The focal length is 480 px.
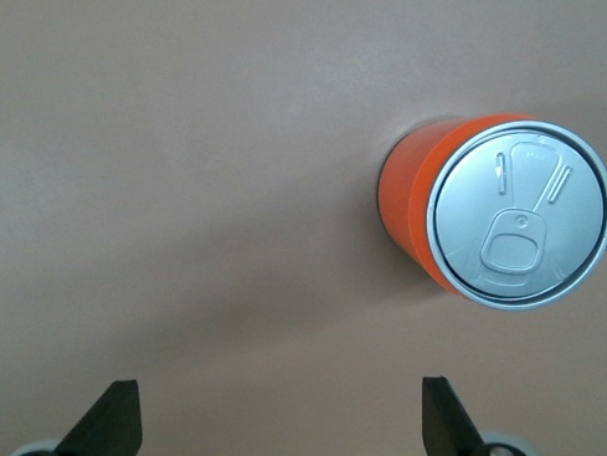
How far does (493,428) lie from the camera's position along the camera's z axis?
0.667m

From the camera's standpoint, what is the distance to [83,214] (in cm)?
61.3

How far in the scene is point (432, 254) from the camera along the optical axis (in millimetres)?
420

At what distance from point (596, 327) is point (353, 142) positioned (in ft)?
1.358

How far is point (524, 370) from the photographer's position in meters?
0.652

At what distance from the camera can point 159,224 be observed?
2.020 ft

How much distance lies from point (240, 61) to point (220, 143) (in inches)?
4.03

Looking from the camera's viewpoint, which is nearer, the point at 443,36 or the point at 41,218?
the point at 443,36

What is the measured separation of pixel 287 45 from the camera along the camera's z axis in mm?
575

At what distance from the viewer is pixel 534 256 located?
1.366 ft

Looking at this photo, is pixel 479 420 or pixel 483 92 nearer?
pixel 483 92

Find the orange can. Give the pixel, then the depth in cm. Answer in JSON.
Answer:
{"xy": [497, 215], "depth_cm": 41.0}

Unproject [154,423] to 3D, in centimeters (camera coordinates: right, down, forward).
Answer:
(-20.3, 26.5, 66.5)

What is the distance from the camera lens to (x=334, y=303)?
0.635 m

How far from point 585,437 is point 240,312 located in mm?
513

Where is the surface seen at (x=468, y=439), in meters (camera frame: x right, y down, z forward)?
(0.040, 0.051, 0.116)

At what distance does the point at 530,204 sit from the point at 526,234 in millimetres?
26

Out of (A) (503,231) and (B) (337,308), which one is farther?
(B) (337,308)
